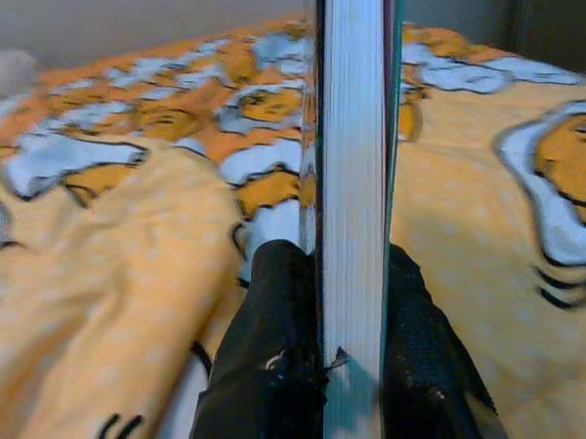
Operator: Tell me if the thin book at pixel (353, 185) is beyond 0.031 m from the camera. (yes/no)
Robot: Yes.
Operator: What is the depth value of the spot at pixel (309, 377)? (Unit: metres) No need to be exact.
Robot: Depth: 0.06 m.
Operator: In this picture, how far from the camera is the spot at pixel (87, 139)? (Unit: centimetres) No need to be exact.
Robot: That's 49 cm.
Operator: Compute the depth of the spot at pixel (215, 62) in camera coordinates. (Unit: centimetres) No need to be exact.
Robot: Roughly 91 cm from the viewpoint.
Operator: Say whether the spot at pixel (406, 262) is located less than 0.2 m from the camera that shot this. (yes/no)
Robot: Yes.
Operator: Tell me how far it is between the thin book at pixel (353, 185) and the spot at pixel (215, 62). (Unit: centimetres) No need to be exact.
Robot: Roughly 94 cm.
